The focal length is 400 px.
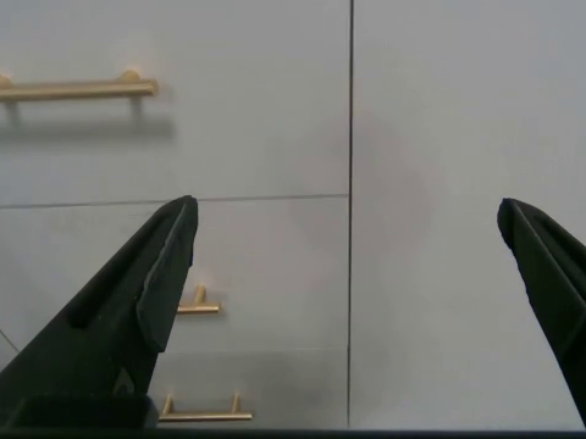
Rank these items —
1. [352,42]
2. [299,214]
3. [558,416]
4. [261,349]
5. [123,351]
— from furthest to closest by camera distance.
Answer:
1. [558,416]
2. [261,349]
3. [299,214]
4. [352,42]
5. [123,351]

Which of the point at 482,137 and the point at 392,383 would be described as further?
the point at 392,383

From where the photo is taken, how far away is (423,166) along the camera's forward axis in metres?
0.349

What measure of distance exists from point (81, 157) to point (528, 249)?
0.339 m

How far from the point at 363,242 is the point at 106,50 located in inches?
10.83

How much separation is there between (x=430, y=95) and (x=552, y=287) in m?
0.247

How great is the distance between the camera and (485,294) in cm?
47.5

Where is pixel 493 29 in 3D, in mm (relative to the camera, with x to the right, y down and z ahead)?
(143, -135, 273)

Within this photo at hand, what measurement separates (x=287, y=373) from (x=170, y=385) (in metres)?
0.174

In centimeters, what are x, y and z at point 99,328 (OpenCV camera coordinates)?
(-3.7, 2.1, 7.9)

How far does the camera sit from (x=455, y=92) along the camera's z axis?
303mm

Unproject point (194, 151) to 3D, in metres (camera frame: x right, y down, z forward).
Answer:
(-0.081, -0.056, 0.337)

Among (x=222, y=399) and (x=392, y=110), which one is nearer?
(x=392, y=110)

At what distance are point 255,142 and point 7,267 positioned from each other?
0.977ft

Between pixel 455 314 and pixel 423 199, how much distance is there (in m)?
0.206

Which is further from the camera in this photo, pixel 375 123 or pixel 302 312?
pixel 302 312

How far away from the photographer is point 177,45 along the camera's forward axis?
0.281 meters

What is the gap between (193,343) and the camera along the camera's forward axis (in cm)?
52.1

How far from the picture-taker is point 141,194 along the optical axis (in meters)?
0.365

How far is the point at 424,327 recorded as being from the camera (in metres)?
0.517

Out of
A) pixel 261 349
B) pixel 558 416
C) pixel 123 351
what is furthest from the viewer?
pixel 558 416

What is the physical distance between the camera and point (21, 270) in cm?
42.8

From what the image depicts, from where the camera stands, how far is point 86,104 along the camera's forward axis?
309 millimetres
